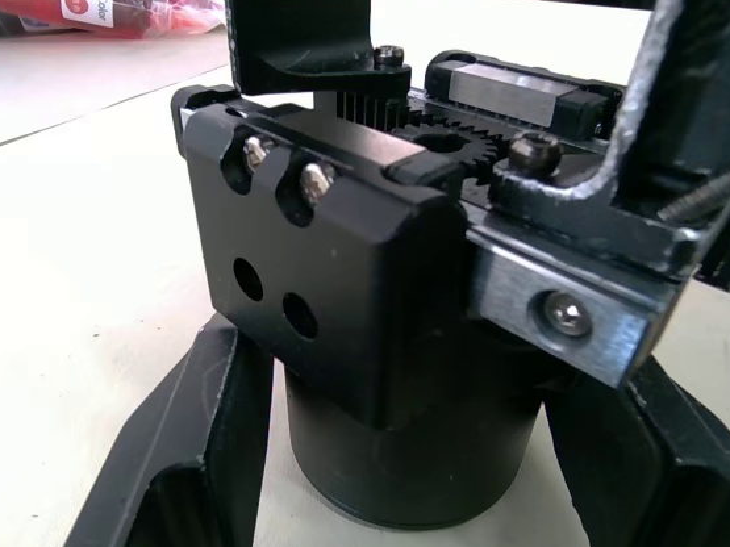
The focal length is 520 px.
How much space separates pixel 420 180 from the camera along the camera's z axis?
5.6cm

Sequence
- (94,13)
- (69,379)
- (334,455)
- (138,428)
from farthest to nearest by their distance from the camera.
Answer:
(94,13), (69,379), (334,455), (138,428)

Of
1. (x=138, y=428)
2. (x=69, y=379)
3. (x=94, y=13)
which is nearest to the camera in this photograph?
(x=138, y=428)

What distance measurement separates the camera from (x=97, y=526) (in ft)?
0.17

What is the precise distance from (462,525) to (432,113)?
0.229ft

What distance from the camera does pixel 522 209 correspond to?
0.189ft

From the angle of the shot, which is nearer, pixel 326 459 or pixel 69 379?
pixel 326 459

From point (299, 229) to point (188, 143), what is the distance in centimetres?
2.3

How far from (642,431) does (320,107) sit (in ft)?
0.21

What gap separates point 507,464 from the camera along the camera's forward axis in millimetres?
85

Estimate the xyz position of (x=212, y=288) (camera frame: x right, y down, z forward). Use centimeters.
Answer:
(-2.2, 0.2, 7.5)

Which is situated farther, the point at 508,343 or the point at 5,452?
the point at 5,452

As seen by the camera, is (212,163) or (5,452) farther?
(5,452)

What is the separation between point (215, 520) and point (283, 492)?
0.117 ft

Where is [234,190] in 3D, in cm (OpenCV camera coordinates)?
(-1.6, -1.0, 6.3)

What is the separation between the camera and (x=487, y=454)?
82mm

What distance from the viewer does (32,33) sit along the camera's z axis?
1.231 feet

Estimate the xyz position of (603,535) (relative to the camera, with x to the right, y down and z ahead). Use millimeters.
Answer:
(32, 35, 69)

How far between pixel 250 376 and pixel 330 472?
23mm

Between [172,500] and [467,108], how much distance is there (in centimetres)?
6.9

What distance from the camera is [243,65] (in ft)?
0.25

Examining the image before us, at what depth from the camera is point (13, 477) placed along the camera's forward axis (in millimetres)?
94

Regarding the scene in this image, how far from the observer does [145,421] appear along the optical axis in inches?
2.48
